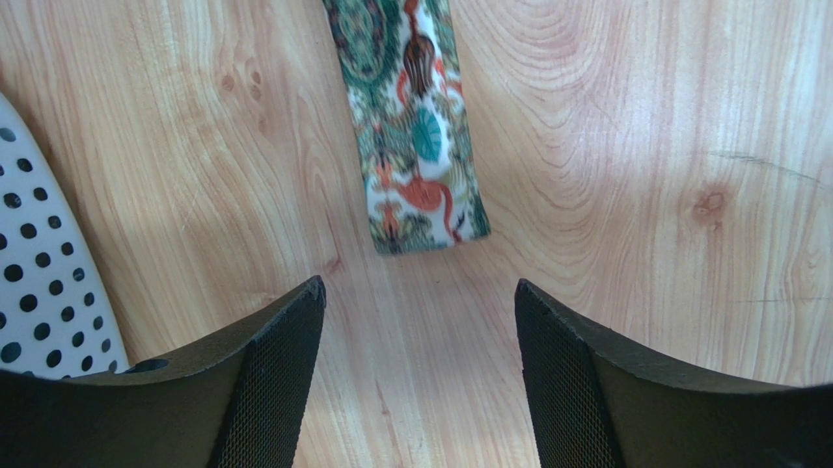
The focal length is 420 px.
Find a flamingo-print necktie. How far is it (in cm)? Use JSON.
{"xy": [392, 33], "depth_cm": 12.7}
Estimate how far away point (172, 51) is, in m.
0.151
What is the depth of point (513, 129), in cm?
14.6
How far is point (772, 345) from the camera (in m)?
0.163
